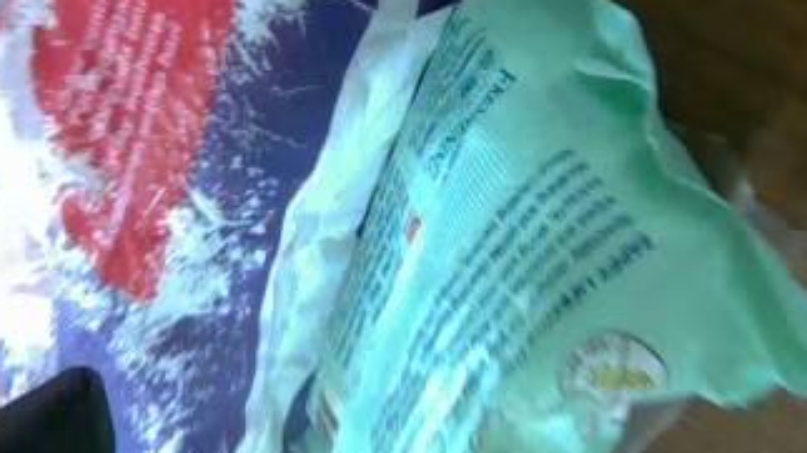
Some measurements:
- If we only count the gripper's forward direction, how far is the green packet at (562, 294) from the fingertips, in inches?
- 0.6in
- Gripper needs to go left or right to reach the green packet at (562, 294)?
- Right
